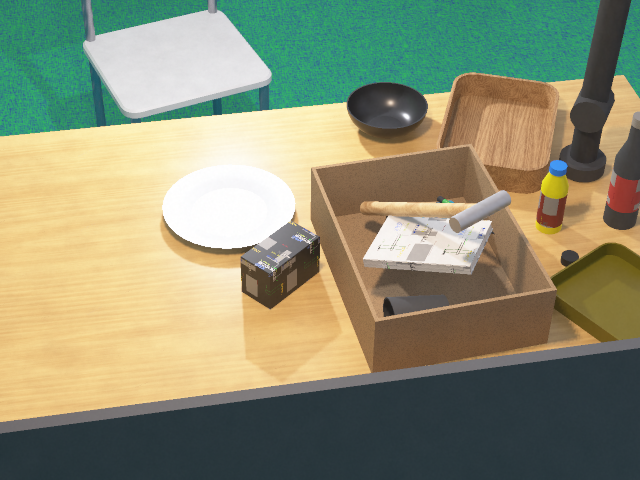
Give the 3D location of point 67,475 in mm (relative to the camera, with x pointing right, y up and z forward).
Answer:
(-350, -326, 1736)

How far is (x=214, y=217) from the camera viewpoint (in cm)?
228.7

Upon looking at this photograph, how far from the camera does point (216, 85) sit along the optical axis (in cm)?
345.9

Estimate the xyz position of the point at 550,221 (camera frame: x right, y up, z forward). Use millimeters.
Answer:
(414, 33, 2249)

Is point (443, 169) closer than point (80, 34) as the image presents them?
Yes

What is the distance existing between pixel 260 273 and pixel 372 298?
0.659ft

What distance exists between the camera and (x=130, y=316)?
2.10m

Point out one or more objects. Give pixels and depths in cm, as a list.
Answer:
- plate (228, 206): 231.2 cm
- bin (503, 127): 251.3 cm

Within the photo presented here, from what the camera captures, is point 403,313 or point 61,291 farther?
point 61,291

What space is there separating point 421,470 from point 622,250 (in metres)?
0.60

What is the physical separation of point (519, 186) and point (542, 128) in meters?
0.22

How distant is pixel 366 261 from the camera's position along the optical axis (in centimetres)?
206.8

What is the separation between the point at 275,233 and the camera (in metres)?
2.14

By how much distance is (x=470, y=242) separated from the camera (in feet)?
6.70

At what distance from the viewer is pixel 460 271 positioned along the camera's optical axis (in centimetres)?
200.3

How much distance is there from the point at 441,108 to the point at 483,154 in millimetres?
174

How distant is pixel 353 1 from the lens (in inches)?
185.77

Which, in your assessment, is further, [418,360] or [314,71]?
[314,71]
